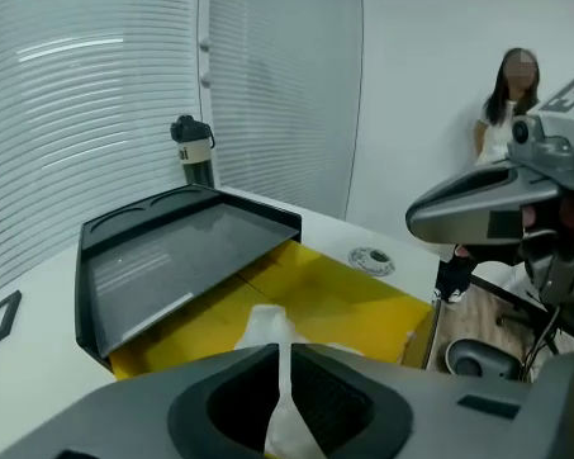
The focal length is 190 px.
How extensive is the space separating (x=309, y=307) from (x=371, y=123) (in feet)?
4.499

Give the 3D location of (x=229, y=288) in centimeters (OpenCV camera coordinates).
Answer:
(-6.1, 6.2, 19.3)

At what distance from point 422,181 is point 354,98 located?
2.282 ft

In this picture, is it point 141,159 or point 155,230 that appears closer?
point 155,230

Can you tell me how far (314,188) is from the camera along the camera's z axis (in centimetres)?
103.8

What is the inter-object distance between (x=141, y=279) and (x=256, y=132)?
635 mm

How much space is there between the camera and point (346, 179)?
51.42 inches

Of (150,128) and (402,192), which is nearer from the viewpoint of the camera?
(150,128)

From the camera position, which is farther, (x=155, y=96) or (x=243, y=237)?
(x=155, y=96)

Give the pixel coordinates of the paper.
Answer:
(288,420)

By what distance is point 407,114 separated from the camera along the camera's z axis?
1024mm

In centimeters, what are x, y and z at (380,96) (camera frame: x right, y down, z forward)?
(59.9, -87.2, 105.8)

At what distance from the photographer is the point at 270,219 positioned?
21.8cm

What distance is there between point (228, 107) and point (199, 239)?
20.68 inches

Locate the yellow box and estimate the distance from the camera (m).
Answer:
[336, 296], 0.180 m

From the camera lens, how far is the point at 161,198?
0.264m

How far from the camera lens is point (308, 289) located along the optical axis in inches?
7.47

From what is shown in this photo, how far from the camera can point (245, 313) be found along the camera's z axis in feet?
0.545

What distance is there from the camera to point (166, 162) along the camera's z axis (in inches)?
17.65
